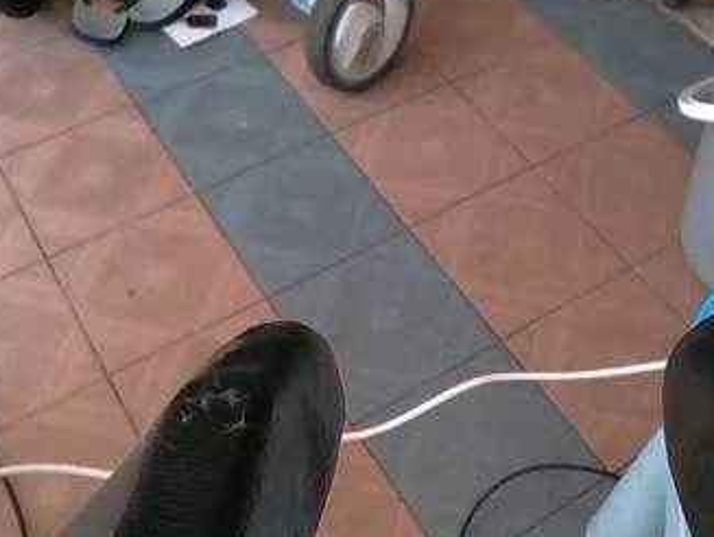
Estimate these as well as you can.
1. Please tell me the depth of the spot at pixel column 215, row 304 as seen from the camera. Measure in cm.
103.9cm.
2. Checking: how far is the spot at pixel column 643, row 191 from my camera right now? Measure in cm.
109.5cm.
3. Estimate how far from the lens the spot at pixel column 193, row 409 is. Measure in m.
0.074m.
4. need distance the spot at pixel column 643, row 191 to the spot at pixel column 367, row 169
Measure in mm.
350mm.
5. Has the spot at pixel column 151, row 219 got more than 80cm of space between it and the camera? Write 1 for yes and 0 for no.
1
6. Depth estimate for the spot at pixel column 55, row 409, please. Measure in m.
0.981m.
